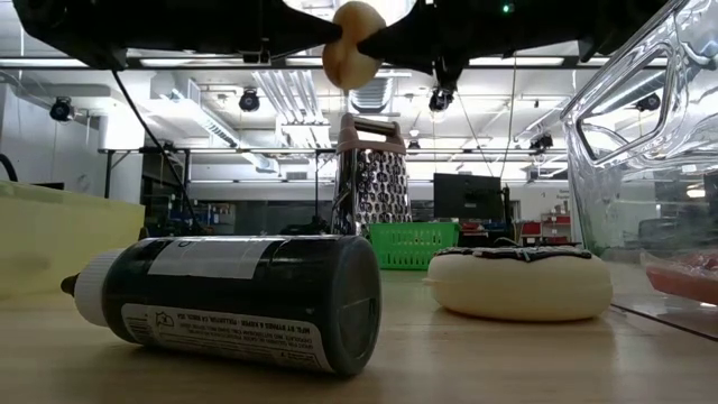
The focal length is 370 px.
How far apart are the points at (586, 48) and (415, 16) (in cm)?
15.3
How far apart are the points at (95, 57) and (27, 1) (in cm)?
6.0
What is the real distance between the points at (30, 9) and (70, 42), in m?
0.035
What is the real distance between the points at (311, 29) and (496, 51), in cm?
17.4
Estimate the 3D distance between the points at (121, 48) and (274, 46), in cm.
14.1
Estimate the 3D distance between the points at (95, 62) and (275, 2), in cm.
19.0
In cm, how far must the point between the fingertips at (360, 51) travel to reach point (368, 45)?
1.3
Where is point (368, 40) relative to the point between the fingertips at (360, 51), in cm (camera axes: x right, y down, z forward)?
0.8, -0.6, -1.0
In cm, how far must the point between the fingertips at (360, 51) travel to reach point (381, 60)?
2.4
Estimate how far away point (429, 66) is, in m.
0.364
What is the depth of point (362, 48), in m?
0.363
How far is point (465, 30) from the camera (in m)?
0.284
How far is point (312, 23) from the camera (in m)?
0.348
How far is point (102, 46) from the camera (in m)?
0.310
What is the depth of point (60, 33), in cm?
31.8
